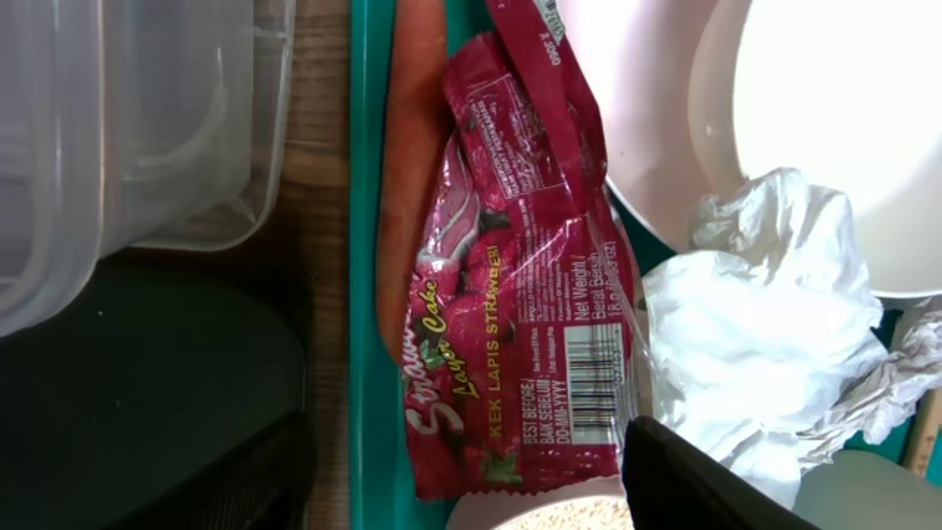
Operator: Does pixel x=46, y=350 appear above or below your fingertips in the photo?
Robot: Above.
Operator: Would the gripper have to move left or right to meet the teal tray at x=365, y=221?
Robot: Left.
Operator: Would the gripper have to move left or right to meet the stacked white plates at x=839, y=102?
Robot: Right.
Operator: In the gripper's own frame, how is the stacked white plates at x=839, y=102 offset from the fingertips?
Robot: Right by 12.8 centimetres, up by 5.1 centimetres, forward by 10.2 centimetres.
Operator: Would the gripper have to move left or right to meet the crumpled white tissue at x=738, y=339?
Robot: Right.
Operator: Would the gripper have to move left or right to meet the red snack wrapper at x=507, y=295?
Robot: Right.
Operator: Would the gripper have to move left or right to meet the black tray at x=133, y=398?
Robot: Left.
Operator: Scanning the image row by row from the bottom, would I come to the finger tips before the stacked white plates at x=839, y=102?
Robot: Yes.
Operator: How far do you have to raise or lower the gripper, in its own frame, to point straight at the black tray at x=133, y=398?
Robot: Down by 5.1 centimetres.
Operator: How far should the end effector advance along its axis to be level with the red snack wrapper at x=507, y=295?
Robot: 5.7 centimetres.
